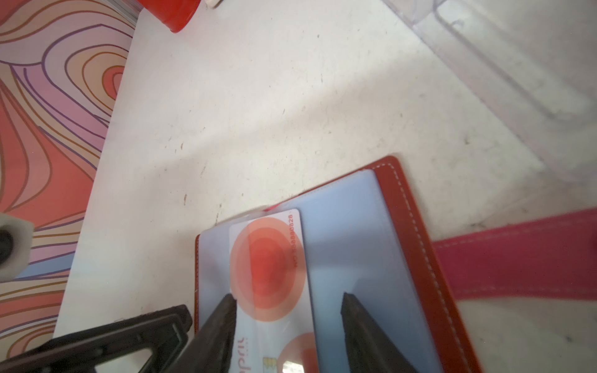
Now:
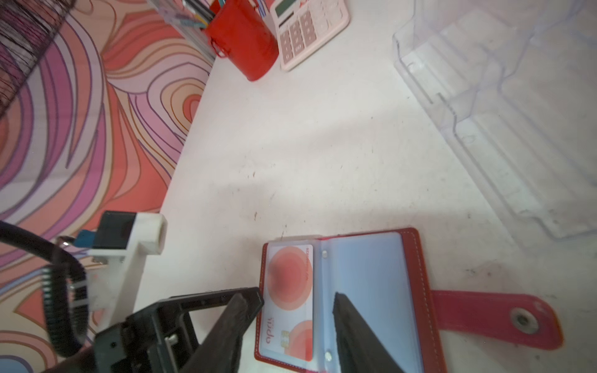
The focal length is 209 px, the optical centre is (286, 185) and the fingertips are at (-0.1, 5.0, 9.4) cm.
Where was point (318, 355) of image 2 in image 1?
out of view
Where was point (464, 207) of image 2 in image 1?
[458, 128]
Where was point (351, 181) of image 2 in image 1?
[298, 127]
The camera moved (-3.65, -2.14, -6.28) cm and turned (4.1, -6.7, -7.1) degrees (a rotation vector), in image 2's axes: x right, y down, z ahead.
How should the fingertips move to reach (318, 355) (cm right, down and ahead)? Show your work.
In image 1: out of view, so can't triangulate
Depth by eye ≈ 16.6 cm
Right of the camera ≈ 2.6 cm
Down from the camera ≈ 12.6 cm
From the fingertips = (right, down, depth) − fingertips = (2.6, 12.6, 16.6) − (-0.1, 5.0, 9.4) = (2.7, 7.6, 7.2) cm
Between the fingers? no
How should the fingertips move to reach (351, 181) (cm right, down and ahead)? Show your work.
In image 1: (298, 127)
Lens distortion: small, but non-square pixels can throw off triangulation
Depth by eye ≈ 21.1 cm
Right of the camera = (x − centre x) × depth / focal length = (351 − 286) × 21.1 / 209 = 6.6 cm
Down from the camera = (y − centre y) × depth / focal length = (181 − 185) × 21.1 / 209 = -0.4 cm
From the fingertips = (right, down, depth) − fingertips = (6.6, -0.4, 21.1) − (-0.1, 5.0, 9.4) = (6.7, -5.4, 11.7) cm
Between the fingers? no
